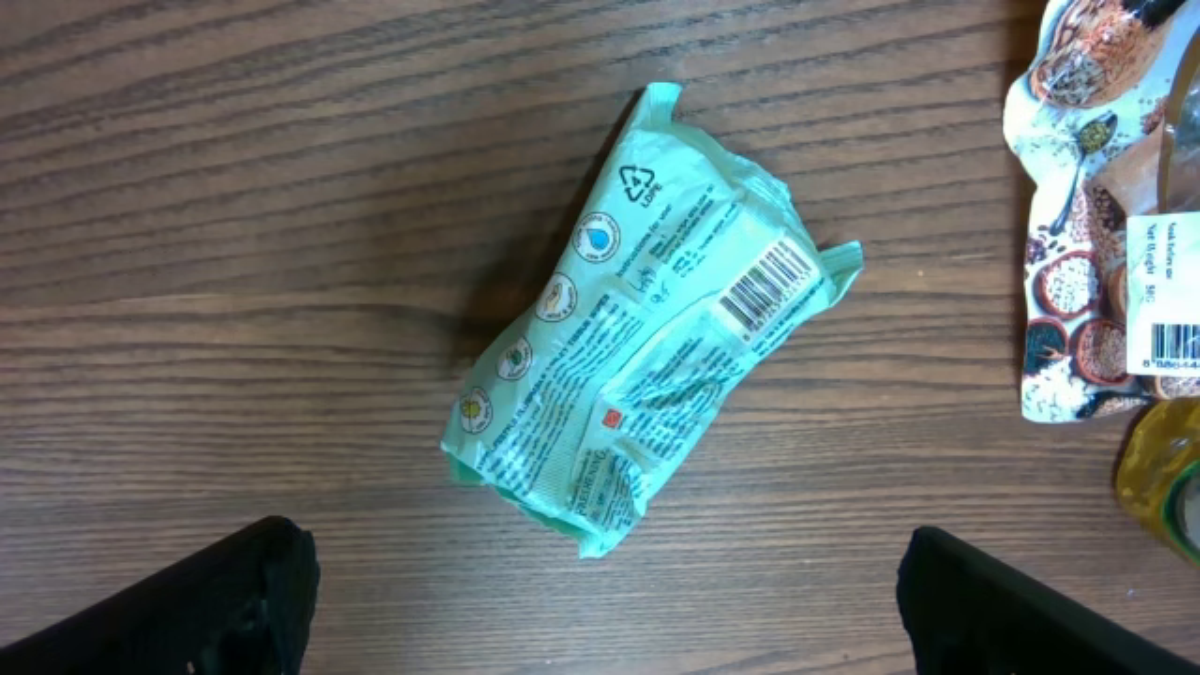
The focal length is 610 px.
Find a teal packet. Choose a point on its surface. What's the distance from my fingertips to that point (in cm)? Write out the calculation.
Where the fingertips would meet: at (595, 554), depth ~ 9.5 cm
Teal packet: at (694, 274), depth ~ 16.2 cm
Forward = object depth - fingertip depth = 16.2 - 9.5 = 6.7 cm
Right of the fingertips ~ 2.6 cm
Down from the fingertips ~ -5.1 cm
Straight-line distance = sqrt(forward**2 + right**2 + down**2) = sqrt(6.7**2 + 2.6**2 + (-5.1)**2) = 8.8 cm
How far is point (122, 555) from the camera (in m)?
0.22
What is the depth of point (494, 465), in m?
0.17
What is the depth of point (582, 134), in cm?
17.2
